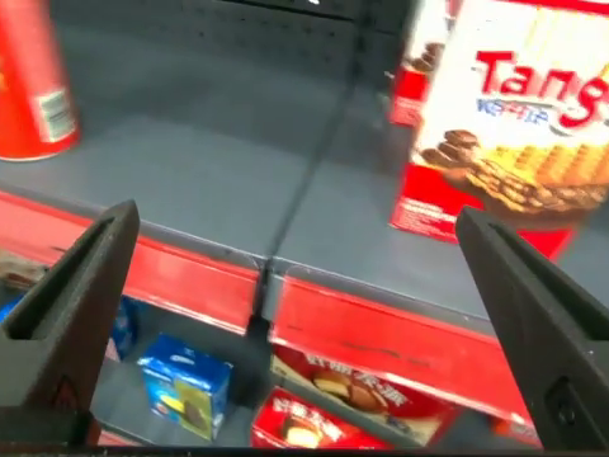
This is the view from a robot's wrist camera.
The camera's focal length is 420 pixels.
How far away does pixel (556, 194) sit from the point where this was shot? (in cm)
About 23.9 cm.
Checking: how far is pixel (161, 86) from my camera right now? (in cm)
40.2 cm from the camera.
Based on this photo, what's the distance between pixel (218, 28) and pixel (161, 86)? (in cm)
12.9 cm or so.
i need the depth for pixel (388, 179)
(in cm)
About 32.4 cm from the camera.
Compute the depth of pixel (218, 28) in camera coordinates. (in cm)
I'd estimate 48.0 cm.
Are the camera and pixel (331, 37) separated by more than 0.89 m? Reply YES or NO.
NO
